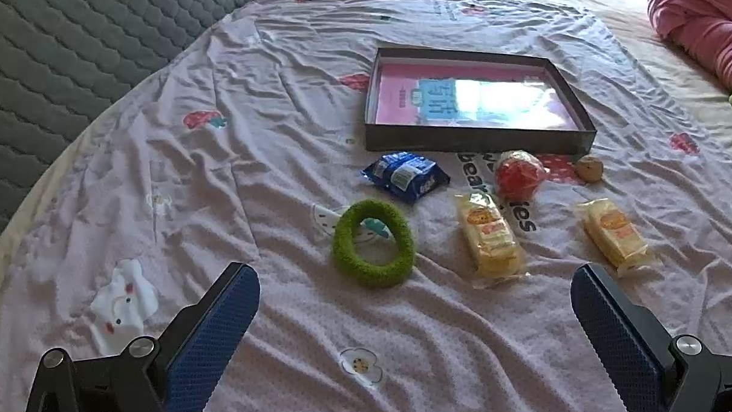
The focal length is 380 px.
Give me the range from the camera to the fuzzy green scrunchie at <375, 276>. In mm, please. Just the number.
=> 289
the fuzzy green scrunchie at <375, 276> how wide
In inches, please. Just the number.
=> 2.7
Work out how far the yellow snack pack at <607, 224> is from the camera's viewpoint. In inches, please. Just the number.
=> 12.6
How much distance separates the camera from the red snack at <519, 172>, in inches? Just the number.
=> 14.4
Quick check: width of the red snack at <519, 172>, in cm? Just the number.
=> 4.7
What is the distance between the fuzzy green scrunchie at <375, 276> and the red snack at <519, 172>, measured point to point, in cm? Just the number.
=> 17.5
